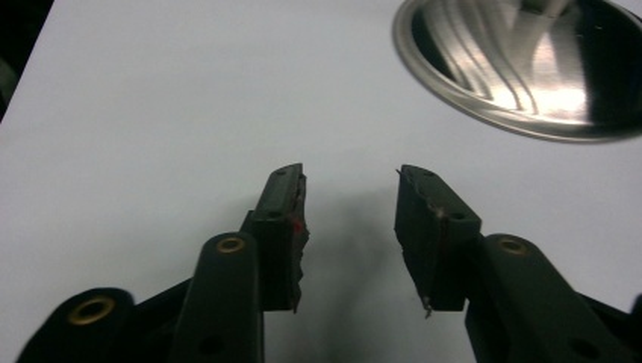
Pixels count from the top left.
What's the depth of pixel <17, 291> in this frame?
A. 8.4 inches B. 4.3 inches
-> B. 4.3 inches
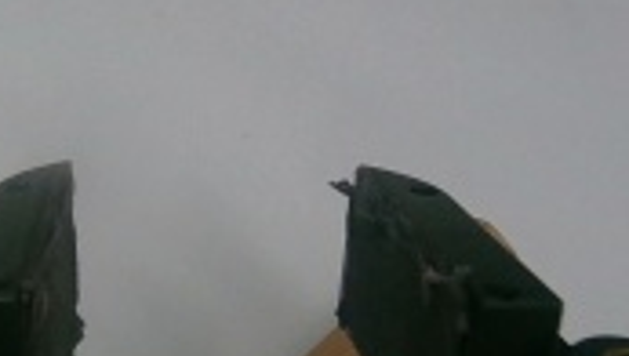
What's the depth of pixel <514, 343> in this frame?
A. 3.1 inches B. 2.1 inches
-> A. 3.1 inches
